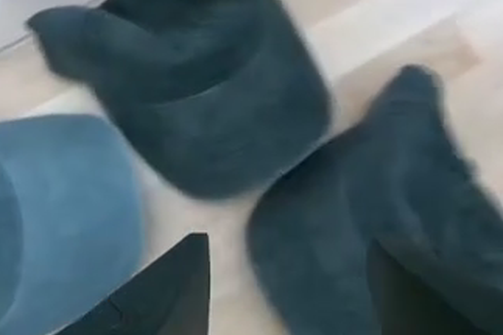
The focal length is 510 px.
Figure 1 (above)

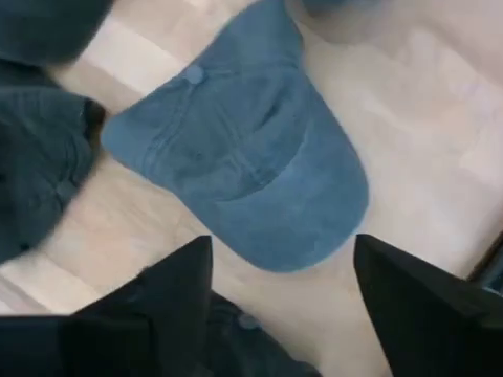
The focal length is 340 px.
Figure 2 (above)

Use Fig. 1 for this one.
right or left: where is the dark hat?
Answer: right
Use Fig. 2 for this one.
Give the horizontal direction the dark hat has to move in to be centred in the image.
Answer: right
